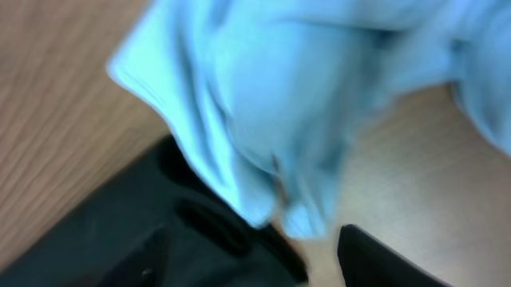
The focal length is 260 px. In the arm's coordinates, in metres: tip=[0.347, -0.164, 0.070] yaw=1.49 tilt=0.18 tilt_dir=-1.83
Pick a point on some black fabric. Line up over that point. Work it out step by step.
Black fabric: at (112, 240)
Going straight down, the gripper lands at: (274, 156)
Gap right in the image ≈ -0.141 m
Gap up in the image ≈ -0.100 m
Image right, in the arm's axes = (cos(yaw), sin(yaw)) = (cos(1.49), sin(1.49)) = (0.081, 0.997)
Image up, in the arm's axes = (-sin(yaw), cos(yaw)) = (-0.997, 0.081)
Move = gap right × image right + gap up × image up = -0.141 × (0.081, 0.997) + (-0.100) × (-0.997, 0.081) = (0.088, -0.149) m
Target = tip + move = (0.347, -0.164) + (0.088, -0.149) = (0.435, -0.313) m
Distance to move = √(0.088² + (-0.149)²) = 0.173 m
Lined up to begin with (within 0.02 m)? 0.173 ≥ 0.02, so no
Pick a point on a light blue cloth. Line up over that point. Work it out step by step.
Light blue cloth: at (267, 76)
Going straight down, the gripper lands at: (274, 156)
Gap right in the image ≈ -0.005 m
Gap up in the image ≈ 0.048 m
Image right, in the arm's axes = (cos(yaw), sin(yaw)) = (cos(1.49), sin(1.49)) = (0.081, 0.997)
Image up, in the arm's axes = (-sin(yaw), cos(yaw)) = (-0.997, 0.081)
Move = gap right × image right + gap up × image up = -0.005 × (0.081, 0.997) + 0.048 × (-0.997, 0.081) = (-0.048, -0.001) m
Target = tip + move = (0.347, -0.164) + (-0.048, -0.001) = (0.299, -0.165) m
Distance to move = √((-0.048)² + (-0.001)²) = 0.048 m
Lined up to begin with (within 0.02 m)? 0.048 ≥ 0.02, so no
